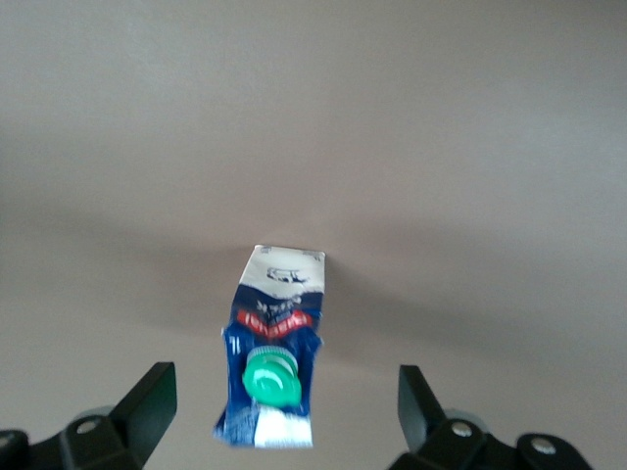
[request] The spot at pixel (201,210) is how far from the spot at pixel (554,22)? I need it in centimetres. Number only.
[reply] 38.2
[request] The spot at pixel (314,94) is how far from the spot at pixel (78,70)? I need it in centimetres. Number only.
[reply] 22.8
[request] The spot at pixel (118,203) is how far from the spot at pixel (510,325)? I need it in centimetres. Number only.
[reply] 44.6
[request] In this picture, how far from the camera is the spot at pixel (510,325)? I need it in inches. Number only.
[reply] 16.6
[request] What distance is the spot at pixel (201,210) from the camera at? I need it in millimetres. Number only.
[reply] 394
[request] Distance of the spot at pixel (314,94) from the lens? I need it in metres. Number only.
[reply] 0.364
